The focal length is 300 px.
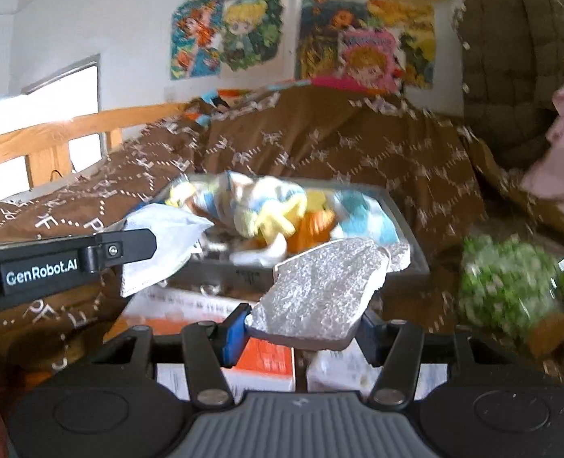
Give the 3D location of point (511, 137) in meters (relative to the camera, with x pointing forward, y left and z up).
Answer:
(0.544, -0.548, 0.229)

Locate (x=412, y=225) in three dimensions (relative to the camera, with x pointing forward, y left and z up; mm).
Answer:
(398, -184, 5)

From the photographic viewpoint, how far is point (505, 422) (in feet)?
0.118

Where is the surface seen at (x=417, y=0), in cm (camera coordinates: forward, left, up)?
(79.4, -48.6, 86.7)

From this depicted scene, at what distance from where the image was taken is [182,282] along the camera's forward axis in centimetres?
29.8

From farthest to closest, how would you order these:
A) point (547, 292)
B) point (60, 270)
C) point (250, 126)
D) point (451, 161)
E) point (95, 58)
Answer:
point (95, 58) → point (250, 126) → point (451, 161) → point (547, 292) → point (60, 270)

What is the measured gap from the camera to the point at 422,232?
376 millimetres

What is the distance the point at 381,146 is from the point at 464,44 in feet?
1.662

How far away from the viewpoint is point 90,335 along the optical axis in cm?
19.7

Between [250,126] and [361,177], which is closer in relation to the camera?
[361,177]

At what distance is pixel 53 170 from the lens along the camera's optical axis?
48.5 centimetres

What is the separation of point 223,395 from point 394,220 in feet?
1.276

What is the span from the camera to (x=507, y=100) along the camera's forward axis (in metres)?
0.557

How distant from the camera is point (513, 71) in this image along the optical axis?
51.0cm

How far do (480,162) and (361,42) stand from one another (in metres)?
0.673

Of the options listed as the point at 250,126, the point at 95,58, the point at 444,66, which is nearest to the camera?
the point at 250,126

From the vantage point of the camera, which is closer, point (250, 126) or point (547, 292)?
point (547, 292)

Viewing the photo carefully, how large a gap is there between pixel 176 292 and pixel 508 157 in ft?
2.479

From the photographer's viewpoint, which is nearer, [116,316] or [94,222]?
[116,316]

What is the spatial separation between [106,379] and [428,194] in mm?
476

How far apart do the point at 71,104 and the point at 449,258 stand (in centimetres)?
187.2

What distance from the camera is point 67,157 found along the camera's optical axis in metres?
0.517

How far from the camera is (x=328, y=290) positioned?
0.419 ft
